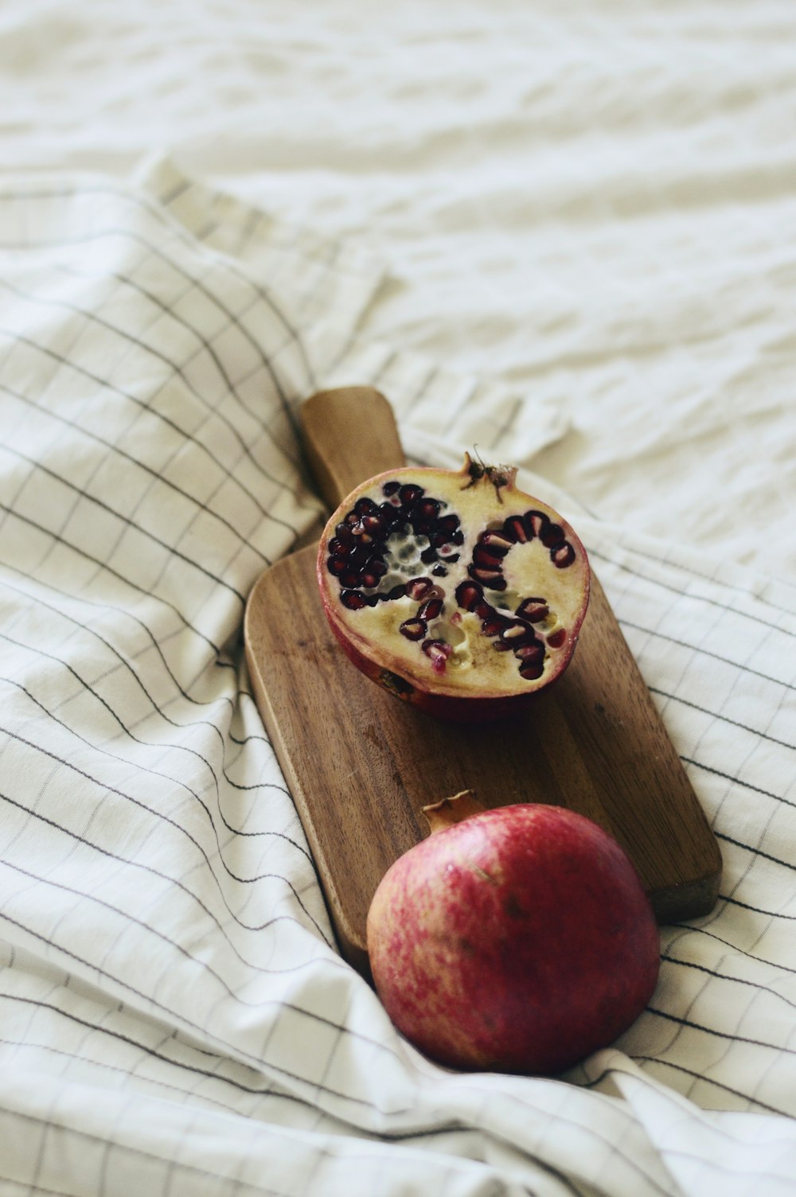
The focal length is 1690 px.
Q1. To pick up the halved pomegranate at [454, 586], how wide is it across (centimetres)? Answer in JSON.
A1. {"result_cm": 9.5}

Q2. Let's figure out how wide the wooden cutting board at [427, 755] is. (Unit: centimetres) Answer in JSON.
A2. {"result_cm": 16.6}

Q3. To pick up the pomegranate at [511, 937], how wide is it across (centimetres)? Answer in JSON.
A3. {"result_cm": 8.9}

